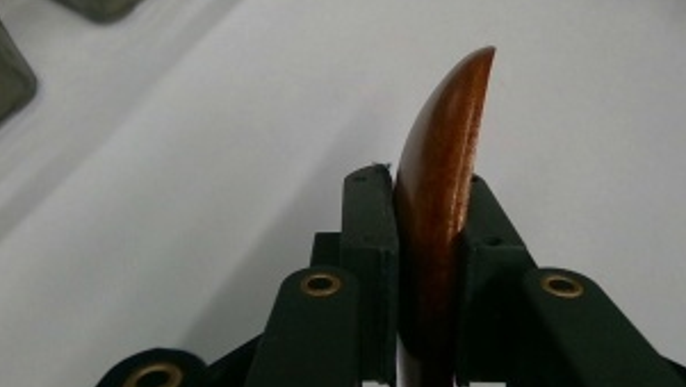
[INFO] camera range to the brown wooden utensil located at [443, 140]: 8.5 cm.
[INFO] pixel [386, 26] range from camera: 21.0 cm.
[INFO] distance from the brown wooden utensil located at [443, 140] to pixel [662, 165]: 15.3 cm.
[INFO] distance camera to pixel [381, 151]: 18.2 cm.
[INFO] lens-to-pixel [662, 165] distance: 19.1 cm.
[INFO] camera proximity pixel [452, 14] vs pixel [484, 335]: Pixel [484, 335].
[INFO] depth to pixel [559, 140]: 19.2 cm.
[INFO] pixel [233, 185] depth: 17.0 cm.
